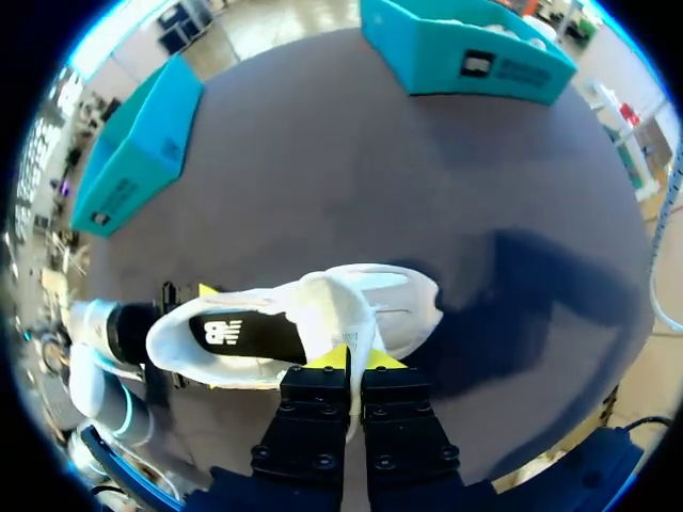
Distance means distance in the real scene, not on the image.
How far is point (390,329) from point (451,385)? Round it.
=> About 6 in.
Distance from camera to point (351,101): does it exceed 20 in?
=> No.
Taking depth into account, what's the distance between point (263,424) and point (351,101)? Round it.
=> About 19 in.
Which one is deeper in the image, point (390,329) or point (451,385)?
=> Point (451,385).
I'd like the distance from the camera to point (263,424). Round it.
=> About 9 in.
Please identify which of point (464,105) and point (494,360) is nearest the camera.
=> Point (494,360).
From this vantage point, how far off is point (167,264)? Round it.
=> About 11 in.
